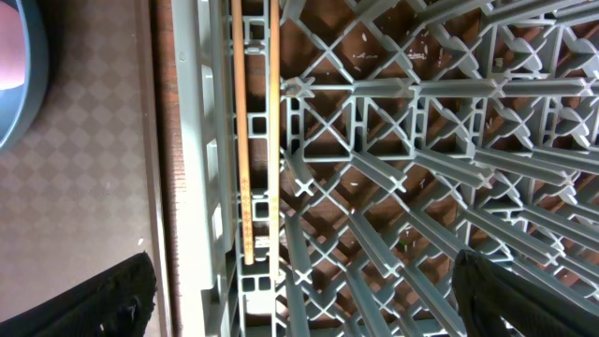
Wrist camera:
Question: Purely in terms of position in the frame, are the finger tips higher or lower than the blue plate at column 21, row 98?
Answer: lower

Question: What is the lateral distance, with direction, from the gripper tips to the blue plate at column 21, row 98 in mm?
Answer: left 160 mm

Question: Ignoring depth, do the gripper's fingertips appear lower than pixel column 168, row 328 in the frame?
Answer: no

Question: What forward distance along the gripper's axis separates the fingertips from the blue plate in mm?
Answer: 103 mm

